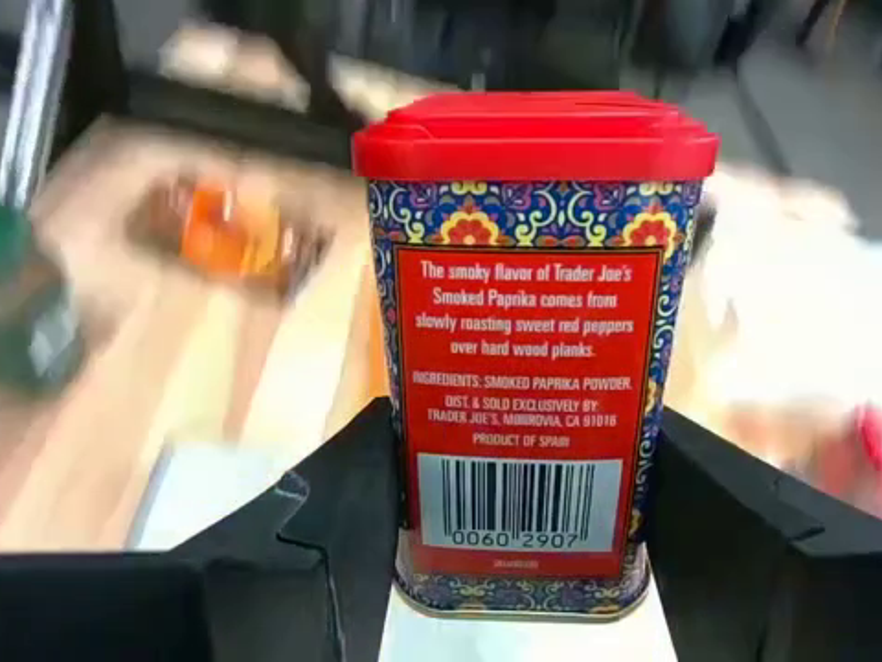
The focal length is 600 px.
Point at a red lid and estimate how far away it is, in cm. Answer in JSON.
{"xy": [511, 136], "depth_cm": 6.9}
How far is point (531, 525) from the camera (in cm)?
8.9
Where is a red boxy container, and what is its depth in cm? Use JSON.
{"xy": [535, 184], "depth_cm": 7.1}
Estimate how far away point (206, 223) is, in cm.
41.7
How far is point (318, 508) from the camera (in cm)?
6.6
